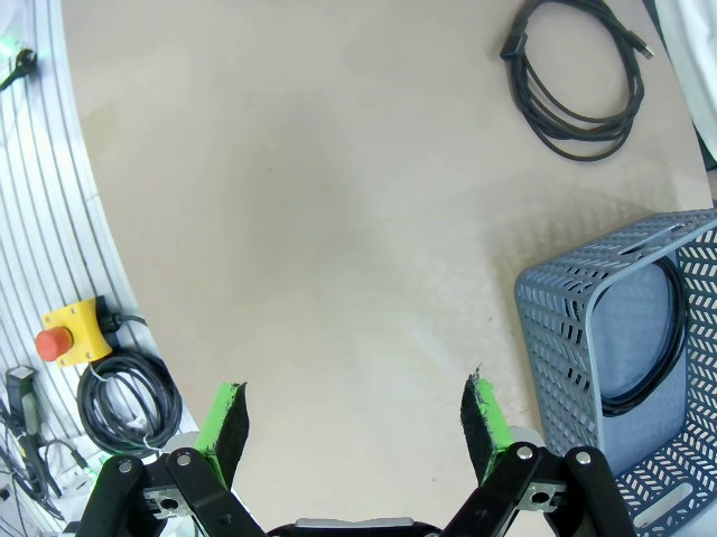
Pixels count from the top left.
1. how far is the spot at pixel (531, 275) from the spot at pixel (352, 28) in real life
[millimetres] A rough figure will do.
251 mm
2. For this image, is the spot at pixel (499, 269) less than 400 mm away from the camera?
yes
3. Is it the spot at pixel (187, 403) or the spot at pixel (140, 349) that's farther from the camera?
the spot at pixel (140, 349)
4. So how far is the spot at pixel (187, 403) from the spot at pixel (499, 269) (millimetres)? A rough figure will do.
295 mm
